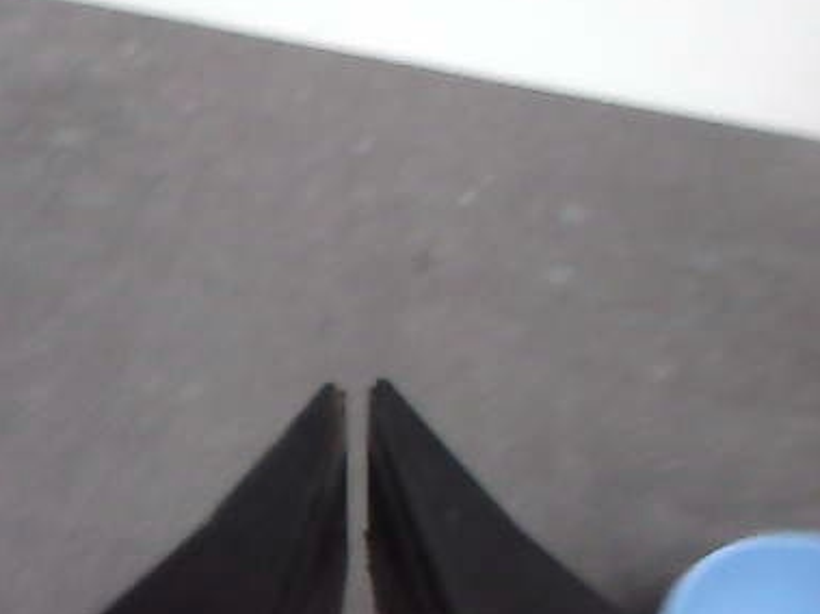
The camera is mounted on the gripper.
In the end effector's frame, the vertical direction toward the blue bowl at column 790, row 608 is down.
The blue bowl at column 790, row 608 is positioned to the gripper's right.
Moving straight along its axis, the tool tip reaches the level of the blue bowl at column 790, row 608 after 14.7 centimetres.
